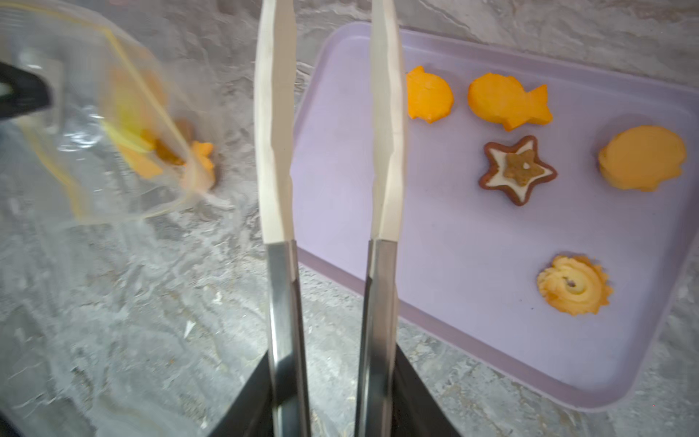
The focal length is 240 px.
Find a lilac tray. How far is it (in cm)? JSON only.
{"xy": [477, 246], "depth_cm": 20.4}
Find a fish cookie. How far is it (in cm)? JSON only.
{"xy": [501, 102], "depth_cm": 19.3}
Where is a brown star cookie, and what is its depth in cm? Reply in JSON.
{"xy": [518, 170], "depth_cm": 18.6}
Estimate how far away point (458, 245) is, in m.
0.208
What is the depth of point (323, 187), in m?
0.244
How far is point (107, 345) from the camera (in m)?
0.310
